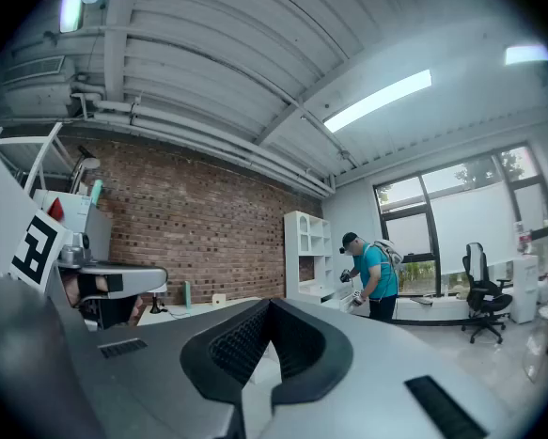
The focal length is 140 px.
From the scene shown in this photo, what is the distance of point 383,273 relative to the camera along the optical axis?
1.246m

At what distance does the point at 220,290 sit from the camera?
1.331m

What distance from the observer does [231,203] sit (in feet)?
5.323

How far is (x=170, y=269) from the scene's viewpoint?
3.565 feet

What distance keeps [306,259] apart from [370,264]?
1.002 meters

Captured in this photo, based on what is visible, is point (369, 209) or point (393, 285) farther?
point (369, 209)

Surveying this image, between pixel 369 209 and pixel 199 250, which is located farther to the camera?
pixel 369 209

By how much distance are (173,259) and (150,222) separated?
0.399 m

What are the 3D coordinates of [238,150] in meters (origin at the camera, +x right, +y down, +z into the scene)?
(-0.404, -0.779, 1.510)

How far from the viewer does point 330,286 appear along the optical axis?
1714 millimetres

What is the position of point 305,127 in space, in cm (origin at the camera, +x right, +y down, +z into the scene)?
(39.2, -115.1, 158.4)

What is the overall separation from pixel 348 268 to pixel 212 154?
8.798ft

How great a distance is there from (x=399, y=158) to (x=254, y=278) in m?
2.800

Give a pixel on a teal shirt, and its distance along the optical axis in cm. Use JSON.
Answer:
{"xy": [383, 284], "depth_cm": 121.9}

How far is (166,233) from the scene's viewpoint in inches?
44.50

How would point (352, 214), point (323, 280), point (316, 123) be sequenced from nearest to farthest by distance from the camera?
point (316, 123), point (323, 280), point (352, 214)

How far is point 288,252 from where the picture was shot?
1.885m

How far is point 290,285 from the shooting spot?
5.745ft
